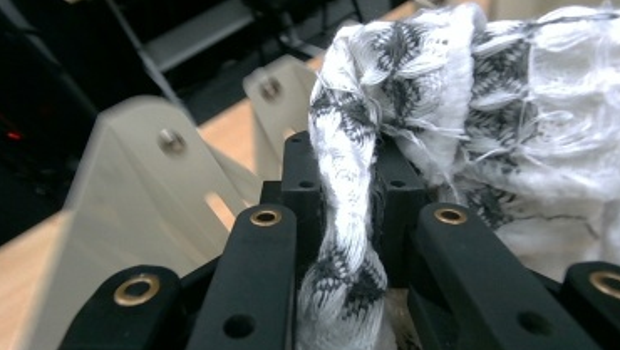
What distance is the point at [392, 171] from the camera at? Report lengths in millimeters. 83
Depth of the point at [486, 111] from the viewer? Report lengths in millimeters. 89
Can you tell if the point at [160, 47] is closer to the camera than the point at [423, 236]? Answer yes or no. no
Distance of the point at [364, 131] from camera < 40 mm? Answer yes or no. no
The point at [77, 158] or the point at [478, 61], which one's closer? point at [478, 61]
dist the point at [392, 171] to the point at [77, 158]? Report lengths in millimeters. 2070
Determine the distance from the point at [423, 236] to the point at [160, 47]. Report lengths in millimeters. 1982
